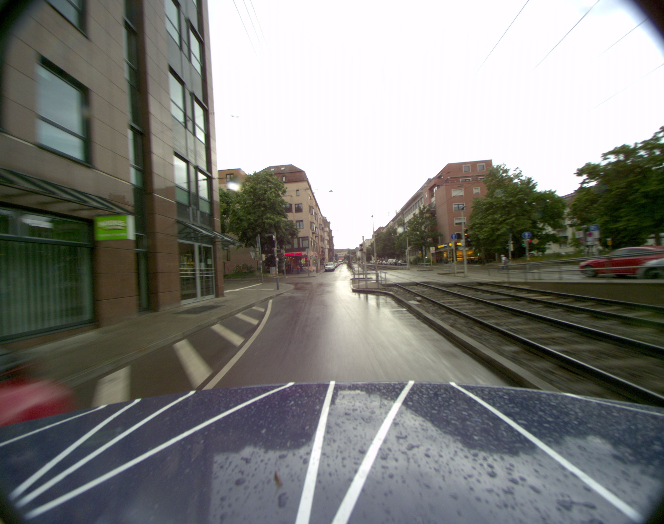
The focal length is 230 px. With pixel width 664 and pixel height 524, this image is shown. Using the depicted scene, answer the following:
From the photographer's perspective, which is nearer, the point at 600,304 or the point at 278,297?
the point at 600,304

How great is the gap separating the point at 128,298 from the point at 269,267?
2991cm

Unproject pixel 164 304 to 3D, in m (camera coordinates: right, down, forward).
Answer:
(-5.64, 1.32, 7.78)

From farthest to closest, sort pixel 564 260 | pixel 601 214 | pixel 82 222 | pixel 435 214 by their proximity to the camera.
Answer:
pixel 435 214
pixel 564 260
pixel 601 214
pixel 82 222

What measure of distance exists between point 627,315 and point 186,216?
14.7 meters

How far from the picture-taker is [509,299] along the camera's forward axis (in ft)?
33.1

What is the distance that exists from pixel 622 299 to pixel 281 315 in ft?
35.9

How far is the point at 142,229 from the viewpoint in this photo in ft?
24.5

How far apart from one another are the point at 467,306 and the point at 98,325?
1145 cm

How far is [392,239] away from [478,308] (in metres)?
71.4

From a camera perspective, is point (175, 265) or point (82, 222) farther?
point (175, 265)

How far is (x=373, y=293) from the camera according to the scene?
1308cm

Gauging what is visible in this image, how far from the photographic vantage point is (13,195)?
12.3 feet

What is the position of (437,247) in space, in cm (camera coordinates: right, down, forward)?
(2198, -354, 4904)

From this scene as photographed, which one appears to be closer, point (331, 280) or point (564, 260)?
point (331, 280)

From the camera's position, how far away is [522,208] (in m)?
31.3

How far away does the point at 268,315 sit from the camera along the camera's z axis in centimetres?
809

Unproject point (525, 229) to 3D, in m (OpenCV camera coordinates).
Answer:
(25.32, -4.61, 30.81)

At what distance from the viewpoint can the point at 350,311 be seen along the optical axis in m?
8.74

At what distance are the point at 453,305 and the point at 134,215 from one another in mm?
11805

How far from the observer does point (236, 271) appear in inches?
1354

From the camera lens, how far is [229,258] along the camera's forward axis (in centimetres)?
4273

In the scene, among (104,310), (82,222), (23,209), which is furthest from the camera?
(104,310)
